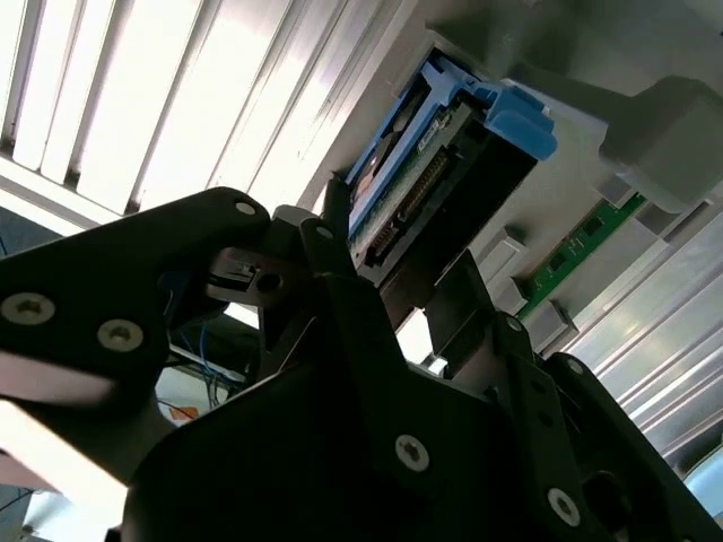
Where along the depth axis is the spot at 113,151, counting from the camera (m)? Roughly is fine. ~0.27 m
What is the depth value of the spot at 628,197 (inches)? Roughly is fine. ~10 in
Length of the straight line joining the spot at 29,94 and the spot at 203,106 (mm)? ~101 mm
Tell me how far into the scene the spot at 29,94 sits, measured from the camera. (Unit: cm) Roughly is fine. ~25 cm
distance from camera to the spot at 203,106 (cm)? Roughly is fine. ~25 cm
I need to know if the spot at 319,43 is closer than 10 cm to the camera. no
